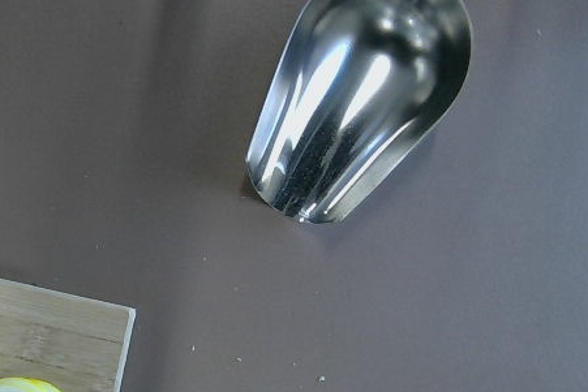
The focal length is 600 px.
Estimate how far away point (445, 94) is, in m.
0.333
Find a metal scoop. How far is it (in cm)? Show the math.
Position in the image: (376, 56)
Opposite edges: (286, 48), (440, 118)
Apparent size = √((440 − 286)² + (118 − 48)²) = 169 px
Real size ≈ 9.4 cm
Distance = focal length × real size ÷ apparent size = 600 × 9.4 ÷ 169 = 33.4 cm
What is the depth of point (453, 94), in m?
0.329
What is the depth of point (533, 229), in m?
0.364
